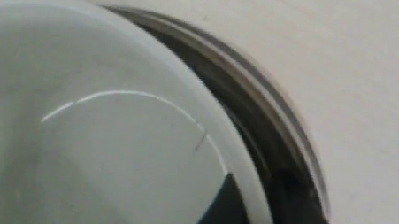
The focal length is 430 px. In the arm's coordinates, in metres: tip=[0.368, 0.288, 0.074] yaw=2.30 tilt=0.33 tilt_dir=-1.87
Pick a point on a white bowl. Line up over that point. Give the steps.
White bowl: at (86, 185)
Spot straight below the gripper: (284, 146)
Offset right in the image ≈ -0.068 m
Offset up in the image ≈ -0.009 m
Image right, in the arm's axes = (cos(yaw), sin(yaw)) = (cos(2.30), sin(2.30)) = (-0.666, 0.746)
Image up, in the arm's axes = (-sin(yaw), cos(yaw)) = (-0.746, -0.666)
Move = offset right · image right + offset up · image up = -0.068 · (-0.666, 0.746) + (-0.009) · (-0.746, -0.666) = (0.052, -0.045) m
Goal = tip + move = (0.368, 0.288) + (0.052, -0.045) = (0.420, 0.243) m
Length of the move = √(0.052² + (-0.045)²) = 0.069 m
Lined up already (within 0.02 m)? 0.069 ≥ 0.02, so no
